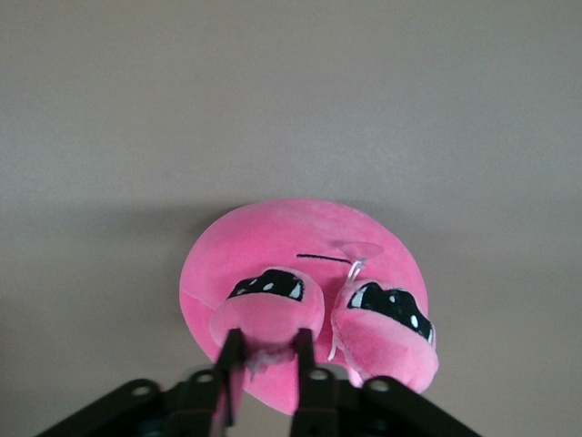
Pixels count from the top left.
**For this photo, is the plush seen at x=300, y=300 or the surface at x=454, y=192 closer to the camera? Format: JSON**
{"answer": "plush seen at x=300, y=300"}

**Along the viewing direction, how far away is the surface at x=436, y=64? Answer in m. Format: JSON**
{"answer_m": 0.326}

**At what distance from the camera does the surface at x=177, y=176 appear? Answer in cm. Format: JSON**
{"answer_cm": 33.2}

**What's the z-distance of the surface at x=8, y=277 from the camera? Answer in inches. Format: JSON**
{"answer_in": 13.3}

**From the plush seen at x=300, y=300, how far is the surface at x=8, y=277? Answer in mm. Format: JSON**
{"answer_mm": 328}

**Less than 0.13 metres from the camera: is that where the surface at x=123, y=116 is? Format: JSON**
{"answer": false}

